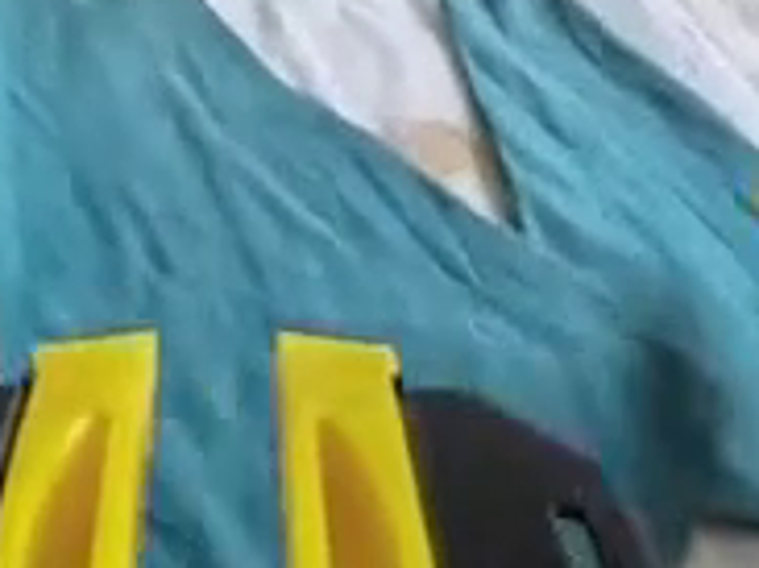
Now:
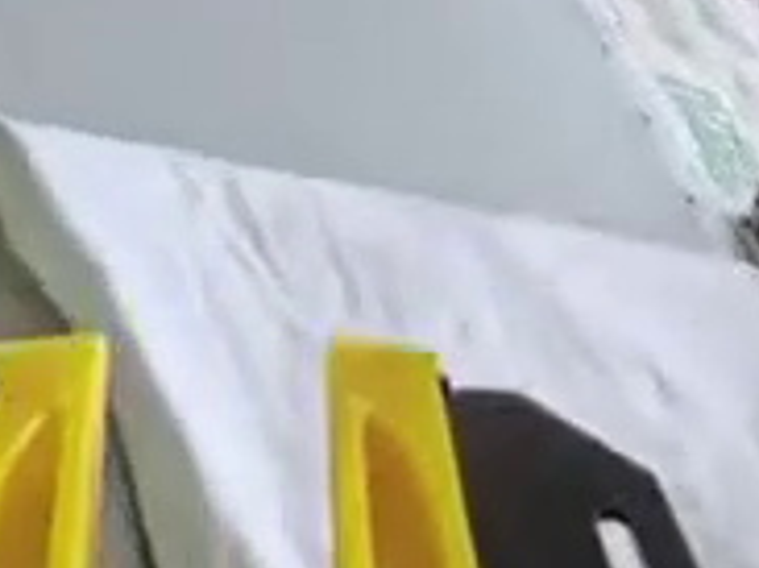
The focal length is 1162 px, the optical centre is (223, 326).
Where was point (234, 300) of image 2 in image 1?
out of view
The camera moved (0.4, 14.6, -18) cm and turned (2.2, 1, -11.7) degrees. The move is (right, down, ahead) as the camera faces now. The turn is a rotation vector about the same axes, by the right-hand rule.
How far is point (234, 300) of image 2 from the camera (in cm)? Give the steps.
In image 1: out of view, so can't triangulate
Depth ≈ 45.2 cm
